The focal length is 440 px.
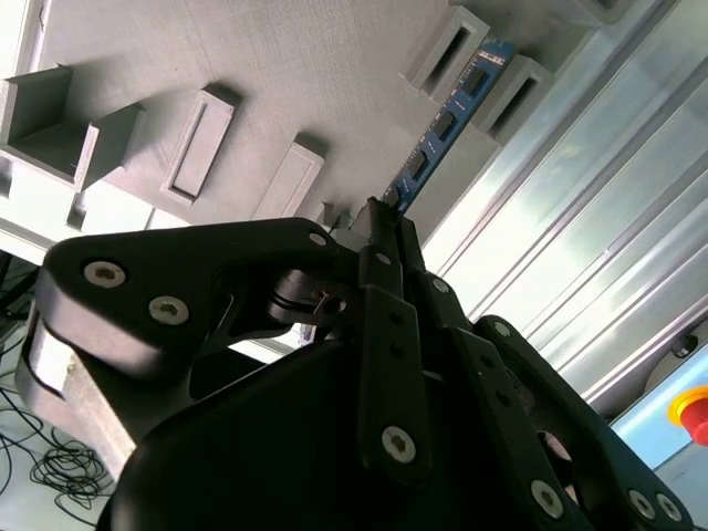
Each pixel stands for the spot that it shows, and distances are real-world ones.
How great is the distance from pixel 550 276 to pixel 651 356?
10.5 centimetres

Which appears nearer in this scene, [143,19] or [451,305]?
[451,305]

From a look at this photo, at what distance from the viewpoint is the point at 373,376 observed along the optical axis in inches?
2.97

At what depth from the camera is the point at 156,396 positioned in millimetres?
69

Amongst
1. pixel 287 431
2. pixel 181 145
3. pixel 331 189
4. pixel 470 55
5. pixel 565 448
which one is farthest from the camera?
pixel 331 189

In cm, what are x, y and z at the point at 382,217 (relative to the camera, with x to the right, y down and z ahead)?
(1.0, -1.6, 15.2)

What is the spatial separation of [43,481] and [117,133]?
1.860m

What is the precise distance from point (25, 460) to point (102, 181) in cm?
175.1

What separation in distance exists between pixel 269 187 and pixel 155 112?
65 mm

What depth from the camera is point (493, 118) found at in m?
0.193

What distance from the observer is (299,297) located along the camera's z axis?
0.107 meters

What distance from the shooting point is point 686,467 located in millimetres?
310

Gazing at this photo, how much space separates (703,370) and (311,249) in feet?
0.909

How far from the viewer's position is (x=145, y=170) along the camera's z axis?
0.227 m

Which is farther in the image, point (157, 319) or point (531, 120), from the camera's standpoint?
point (531, 120)

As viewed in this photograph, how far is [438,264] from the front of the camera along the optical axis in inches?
10.32

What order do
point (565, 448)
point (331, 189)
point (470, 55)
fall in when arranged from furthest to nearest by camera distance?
point (331, 189) → point (470, 55) → point (565, 448)

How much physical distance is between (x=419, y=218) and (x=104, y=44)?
0.173m

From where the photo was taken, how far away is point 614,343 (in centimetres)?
29.3

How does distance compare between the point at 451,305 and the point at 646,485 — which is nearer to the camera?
the point at 646,485

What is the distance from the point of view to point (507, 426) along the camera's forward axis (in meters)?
0.076

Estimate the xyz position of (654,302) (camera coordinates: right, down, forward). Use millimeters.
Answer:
(192, 25, 276)

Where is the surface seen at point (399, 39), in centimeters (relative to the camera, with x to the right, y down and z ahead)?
(2.1, -10.0, 19.5)
